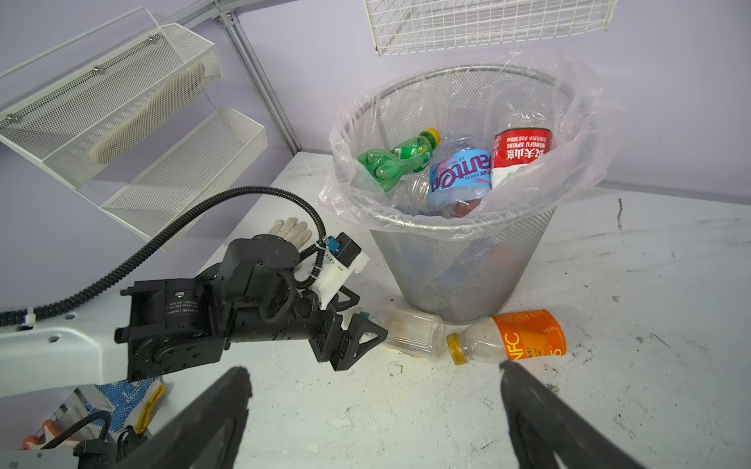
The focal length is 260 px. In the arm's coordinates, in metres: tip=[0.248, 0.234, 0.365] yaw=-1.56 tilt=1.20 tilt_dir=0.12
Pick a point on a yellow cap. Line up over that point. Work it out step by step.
Yellow cap: at (457, 349)
Where the gripper would land: (441, 447)
Gap right in the image ≈ 0.043 m
Gap up in the image ≈ 0.099 m
Image right, in the arm's axes = (cos(yaw), sin(yaw)) = (cos(-1.56), sin(-1.56)) = (0.011, -1.000)
Image up, in the arm's axes = (-sin(yaw), cos(yaw)) = (1.000, 0.011)
Move = gap right × image right + gap up × image up = 0.043 × (0.011, -1.000) + 0.099 × (1.000, 0.011) = (0.099, -0.042) m
Target = tip + move = (0.248, 0.234) + (0.099, -0.042) = (0.347, 0.192) m
Distance to move = √(0.099² + (-0.042)²) = 0.108 m
Lined up before the move (within 0.02 m)? 0.108 ≥ 0.02, so no
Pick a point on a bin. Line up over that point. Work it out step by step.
Bin: at (459, 264)
Where the gripper would land: (441, 447)
Gap right in the image ≈ 0.057 m
Gap up in the image ≈ 0.128 m
Image right, in the arm's axes = (cos(yaw), sin(yaw)) = (cos(-1.56), sin(-1.56)) = (0.011, -1.000)
Image up, in the arm's axes = (-sin(yaw), cos(yaw)) = (1.000, 0.011)
Move = gap right × image right + gap up × image up = 0.057 × (0.011, -1.000) + 0.128 × (1.000, 0.011) = (0.129, -0.056) m
Target = tip + move = (0.248, 0.234) + (0.129, -0.056) = (0.377, 0.178) m
Distance to move = √(0.129² + (-0.056)²) = 0.141 m
Lined up before the move (within 0.02 m)? 0.141 ≥ 0.02, so no
